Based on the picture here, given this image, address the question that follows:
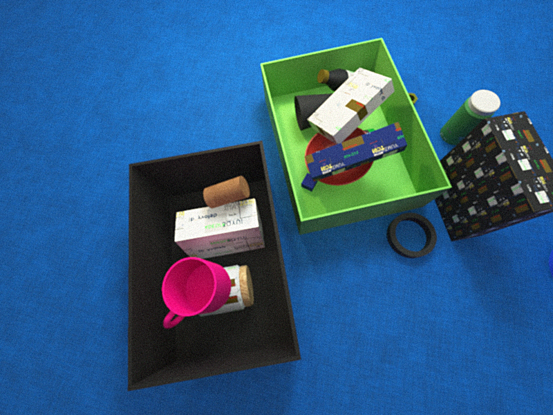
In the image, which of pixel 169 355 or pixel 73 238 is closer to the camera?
pixel 169 355

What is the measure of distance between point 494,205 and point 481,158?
0.280 ft

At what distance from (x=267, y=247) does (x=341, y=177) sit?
234 millimetres

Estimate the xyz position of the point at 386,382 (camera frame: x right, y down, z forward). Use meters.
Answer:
(0.215, 0.344, 0.532)

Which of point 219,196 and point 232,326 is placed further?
point 232,326

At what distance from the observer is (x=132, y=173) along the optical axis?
20.28 inches

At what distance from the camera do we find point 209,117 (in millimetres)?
750

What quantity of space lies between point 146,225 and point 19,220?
0.417 metres

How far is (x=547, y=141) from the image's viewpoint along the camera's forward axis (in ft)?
2.223

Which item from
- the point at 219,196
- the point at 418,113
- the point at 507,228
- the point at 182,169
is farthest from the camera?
the point at 418,113

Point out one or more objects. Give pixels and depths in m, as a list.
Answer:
- jar (469, 116): 0.590 m
- box (357, 151): 0.545 m
- mug (194, 289): 0.514 m

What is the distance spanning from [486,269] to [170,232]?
71.6 cm

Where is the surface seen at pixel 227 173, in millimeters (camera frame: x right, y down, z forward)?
(-112, -76, 615)

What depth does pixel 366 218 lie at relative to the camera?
62.0 cm

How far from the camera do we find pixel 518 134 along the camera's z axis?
1.453ft

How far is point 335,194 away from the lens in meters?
0.658

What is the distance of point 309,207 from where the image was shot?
651 millimetres

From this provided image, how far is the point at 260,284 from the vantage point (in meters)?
0.600
